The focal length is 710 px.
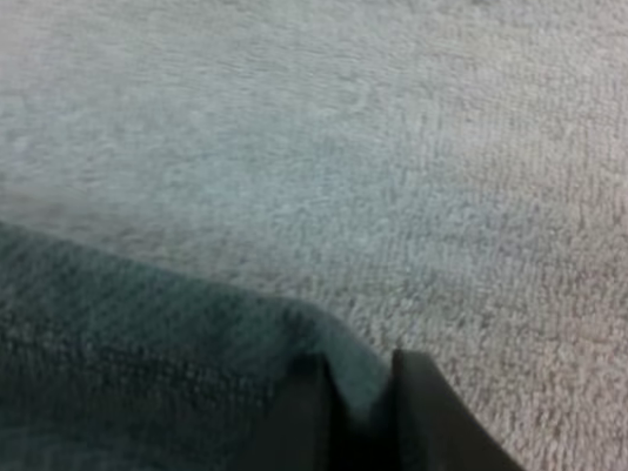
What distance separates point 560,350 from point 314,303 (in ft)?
0.211

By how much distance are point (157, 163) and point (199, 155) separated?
0.041 feet

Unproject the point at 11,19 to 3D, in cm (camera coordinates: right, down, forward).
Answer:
(-9.5, -6.8, 23.0)

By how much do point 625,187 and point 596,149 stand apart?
0.043ft

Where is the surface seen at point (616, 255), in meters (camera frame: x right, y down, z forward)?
(0.080, 0.005, 0.190)

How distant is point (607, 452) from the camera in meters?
0.173

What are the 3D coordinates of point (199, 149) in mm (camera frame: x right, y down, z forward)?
(-33, -25, 210)

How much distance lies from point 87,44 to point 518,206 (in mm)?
139

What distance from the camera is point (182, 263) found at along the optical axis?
198 millimetres

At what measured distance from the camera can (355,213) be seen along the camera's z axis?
200mm

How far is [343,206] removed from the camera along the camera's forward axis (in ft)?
0.658

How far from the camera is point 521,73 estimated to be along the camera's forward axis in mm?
211

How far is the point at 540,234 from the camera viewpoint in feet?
0.636

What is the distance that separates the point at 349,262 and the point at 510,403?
0.055 meters

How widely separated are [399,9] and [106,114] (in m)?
0.094

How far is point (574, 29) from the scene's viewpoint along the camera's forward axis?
215 millimetres

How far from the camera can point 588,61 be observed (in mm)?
211

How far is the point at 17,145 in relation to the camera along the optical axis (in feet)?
0.703
